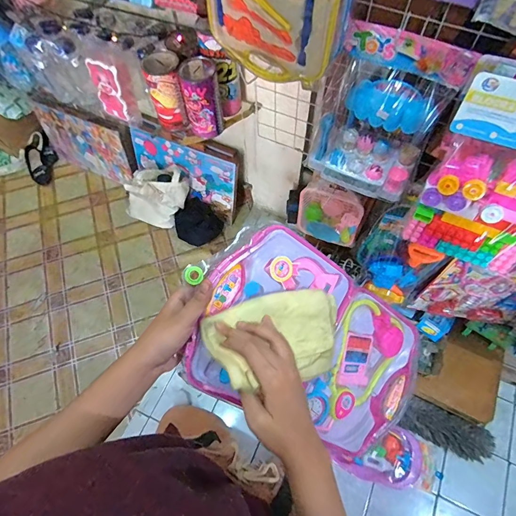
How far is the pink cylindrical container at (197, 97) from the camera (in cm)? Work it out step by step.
Edge pixels: (195, 57), (206, 139)
Real size ~ 24.6 cm
Size in the image = sqrt((206 - 195)**2 + (139 - 57)**2) = 83 px
Focal length ~ 340 px
Distance = focal length * real size / size in the image = 340 * 24.6 / 83 = 100.8 cm
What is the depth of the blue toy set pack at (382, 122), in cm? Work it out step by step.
Edge pixels: (418, 34), (347, 189)
Real size ~ 33.7 cm
Size in the image = sqrt((418 - 347)**2 + (189 - 34)**2) = 170 px
Distance = focal length * real size / size in the image = 340 * 33.7 / 170 = 67.4 cm
